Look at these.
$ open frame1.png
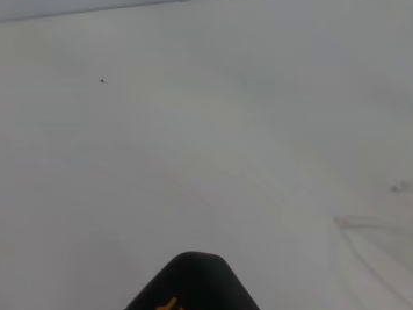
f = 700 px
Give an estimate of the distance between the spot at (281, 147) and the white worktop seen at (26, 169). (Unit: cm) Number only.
15.8
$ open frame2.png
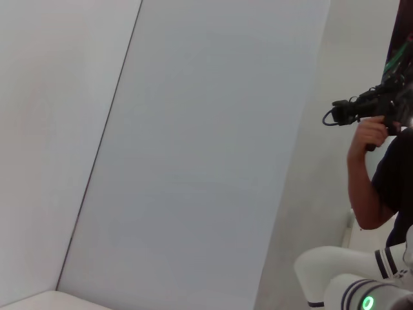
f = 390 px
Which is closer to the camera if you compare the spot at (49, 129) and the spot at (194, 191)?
spot at (49, 129)
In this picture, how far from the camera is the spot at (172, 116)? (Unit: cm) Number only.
78.3
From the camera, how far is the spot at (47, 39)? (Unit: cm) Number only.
57.9
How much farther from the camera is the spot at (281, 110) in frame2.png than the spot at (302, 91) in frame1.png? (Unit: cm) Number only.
28.0
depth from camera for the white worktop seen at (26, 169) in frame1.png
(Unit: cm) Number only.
33.6
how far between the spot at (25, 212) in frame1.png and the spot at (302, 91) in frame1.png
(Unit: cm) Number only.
23.4
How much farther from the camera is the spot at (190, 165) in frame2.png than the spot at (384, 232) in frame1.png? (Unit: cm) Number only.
37.3
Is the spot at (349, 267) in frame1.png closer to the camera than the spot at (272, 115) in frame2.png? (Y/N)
Y
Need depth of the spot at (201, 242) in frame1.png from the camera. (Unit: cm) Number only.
34.0
